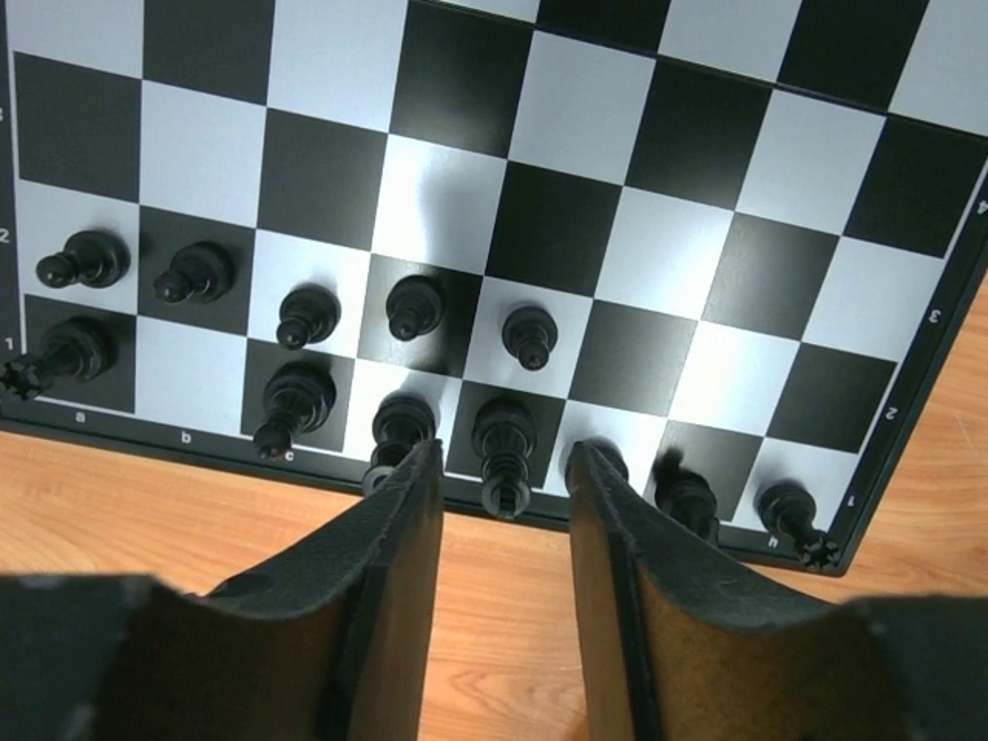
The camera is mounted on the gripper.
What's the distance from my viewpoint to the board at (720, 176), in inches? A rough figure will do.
7

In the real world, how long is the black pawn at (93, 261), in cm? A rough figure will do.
2

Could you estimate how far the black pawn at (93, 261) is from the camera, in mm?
175

